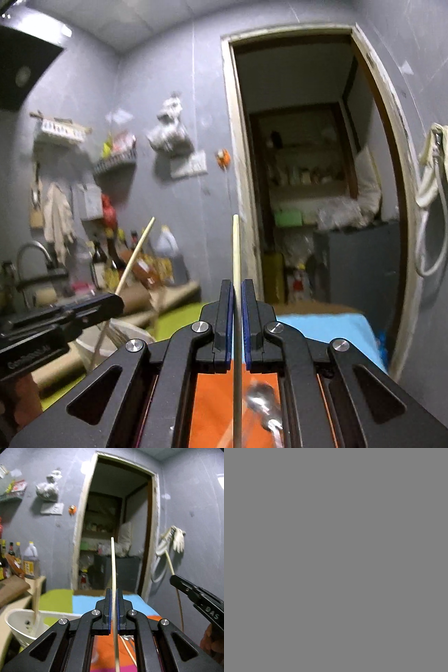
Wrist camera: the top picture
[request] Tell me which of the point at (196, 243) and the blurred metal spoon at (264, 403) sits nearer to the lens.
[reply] The blurred metal spoon at (264, 403)
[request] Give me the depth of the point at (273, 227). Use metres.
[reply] 1.982 m
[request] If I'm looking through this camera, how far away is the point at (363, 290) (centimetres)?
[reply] 96.7 cm
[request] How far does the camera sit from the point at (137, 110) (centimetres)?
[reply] 98.1 cm
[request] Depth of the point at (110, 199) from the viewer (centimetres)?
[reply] 105.0 cm
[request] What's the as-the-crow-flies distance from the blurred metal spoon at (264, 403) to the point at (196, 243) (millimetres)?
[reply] 719 mm
